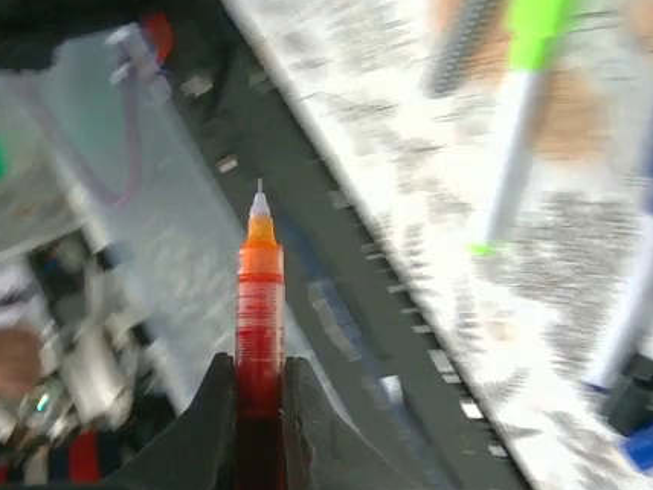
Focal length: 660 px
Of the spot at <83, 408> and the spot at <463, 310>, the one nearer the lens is the spot at <463, 310>.
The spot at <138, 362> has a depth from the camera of 860mm.
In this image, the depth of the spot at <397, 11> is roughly 245mm.
